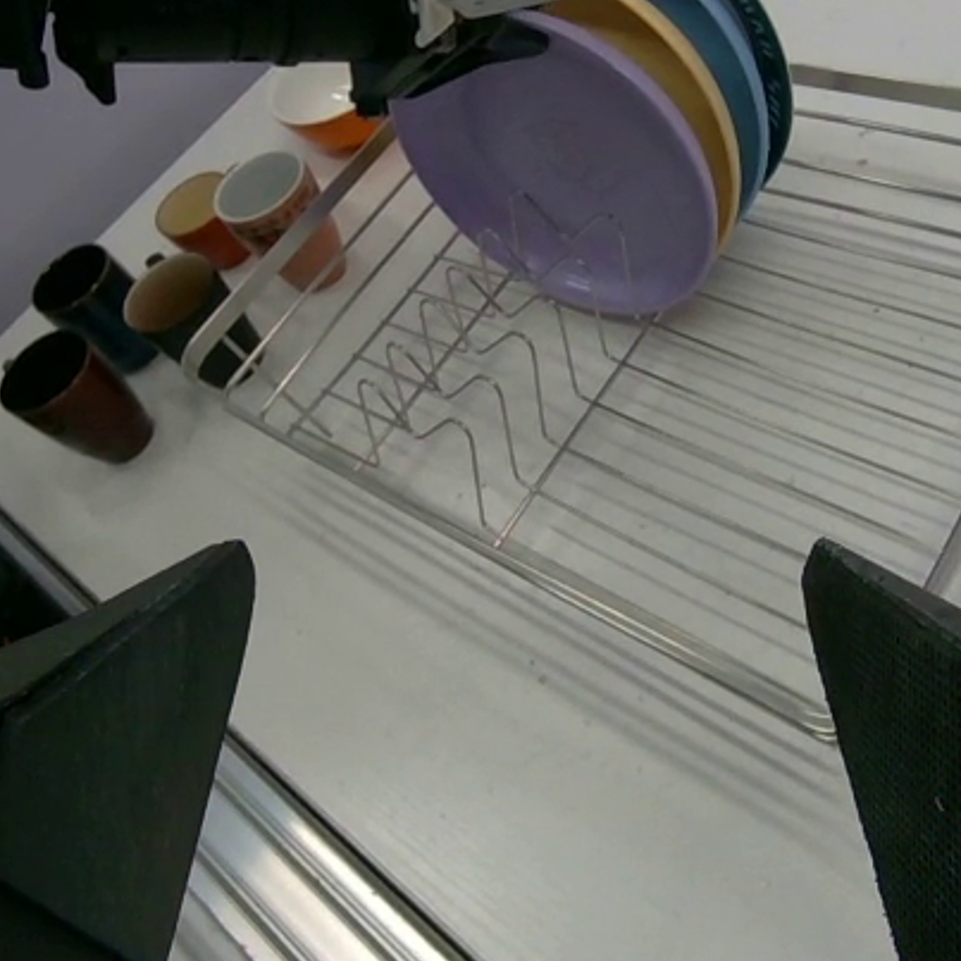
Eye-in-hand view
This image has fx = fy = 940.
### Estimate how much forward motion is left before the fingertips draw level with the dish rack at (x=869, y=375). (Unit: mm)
255 mm

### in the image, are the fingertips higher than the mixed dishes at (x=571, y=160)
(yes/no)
no

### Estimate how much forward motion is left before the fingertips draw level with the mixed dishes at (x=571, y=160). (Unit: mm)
346 mm

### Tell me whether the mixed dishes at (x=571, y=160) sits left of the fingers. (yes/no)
no

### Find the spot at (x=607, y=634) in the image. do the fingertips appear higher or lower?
higher

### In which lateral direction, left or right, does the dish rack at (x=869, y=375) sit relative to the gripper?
right

